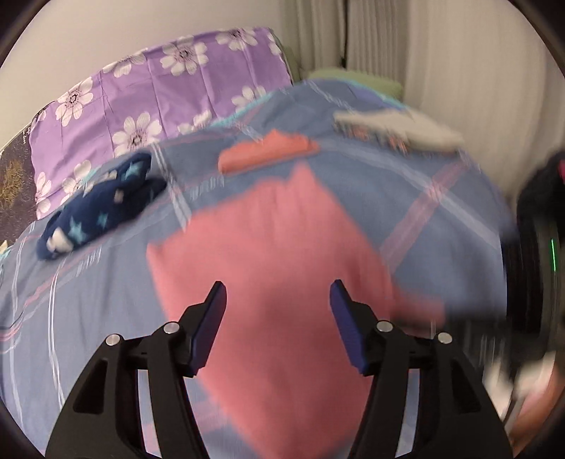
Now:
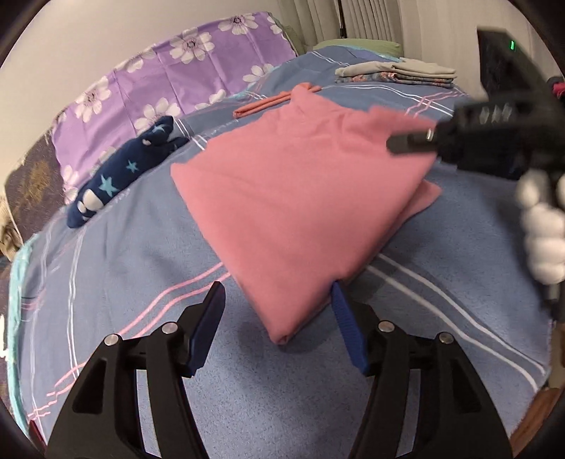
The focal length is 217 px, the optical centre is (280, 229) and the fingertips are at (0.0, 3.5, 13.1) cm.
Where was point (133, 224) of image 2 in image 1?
[110, 314]
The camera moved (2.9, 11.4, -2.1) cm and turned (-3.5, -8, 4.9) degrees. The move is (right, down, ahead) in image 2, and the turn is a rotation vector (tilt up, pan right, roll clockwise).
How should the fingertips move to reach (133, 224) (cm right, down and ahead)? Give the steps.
In image 1: (110, 314)
Lens distortion: too large to triangulate
Depth by eye ≈ 24.1 cm
Right of the camera ≈ -19.6 cm
Down from the camera ≈ -0.7 cm
From the fingertips = (right, down, depth) − fingertips = (-19.6, -0.7, 24.1) − (0.0, 3.5, 13.1) = (-19.6, -4.2, 11.0) cm
Between the fingers? no
